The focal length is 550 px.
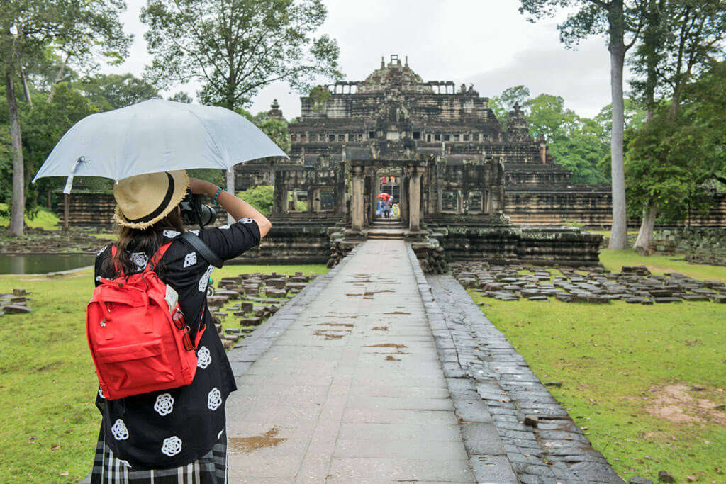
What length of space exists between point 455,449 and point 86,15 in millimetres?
24879

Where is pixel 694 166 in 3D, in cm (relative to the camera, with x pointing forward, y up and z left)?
(1936, 263, -1161)

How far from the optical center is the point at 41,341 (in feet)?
23.1

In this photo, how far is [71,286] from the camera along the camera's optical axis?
39.5 feet

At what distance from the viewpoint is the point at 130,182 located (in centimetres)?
200

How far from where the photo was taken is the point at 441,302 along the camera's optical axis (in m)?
10.5

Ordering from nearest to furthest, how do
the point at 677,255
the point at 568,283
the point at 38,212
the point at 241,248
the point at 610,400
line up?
the point at 241,248 < the point at 610,400 < the point at 568,283 < the point at 677,255 < the point at 38,212

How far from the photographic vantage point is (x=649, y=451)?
4.11 m

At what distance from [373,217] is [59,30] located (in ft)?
48.0

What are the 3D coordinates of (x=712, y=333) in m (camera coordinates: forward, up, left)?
(8.05, -1.33, -5.09)

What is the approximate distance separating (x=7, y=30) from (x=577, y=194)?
93.5 ft

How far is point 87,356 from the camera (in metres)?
6.41

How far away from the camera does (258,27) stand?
820 inches

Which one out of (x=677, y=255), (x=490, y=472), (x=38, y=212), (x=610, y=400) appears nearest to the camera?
(x=490, y=472)

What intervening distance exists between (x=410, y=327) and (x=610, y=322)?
4394 millimetres

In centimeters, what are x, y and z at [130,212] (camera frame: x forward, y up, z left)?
(197, 11, 83)

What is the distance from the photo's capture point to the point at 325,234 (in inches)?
701

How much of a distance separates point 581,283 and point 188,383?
12.6 metres

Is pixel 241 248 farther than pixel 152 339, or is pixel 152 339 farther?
pixel 241 248

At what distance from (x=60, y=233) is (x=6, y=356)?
22162mm

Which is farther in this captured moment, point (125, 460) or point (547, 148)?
point (547, 148)

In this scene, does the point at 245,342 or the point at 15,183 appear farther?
the point at 15,183

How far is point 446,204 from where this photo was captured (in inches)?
1415
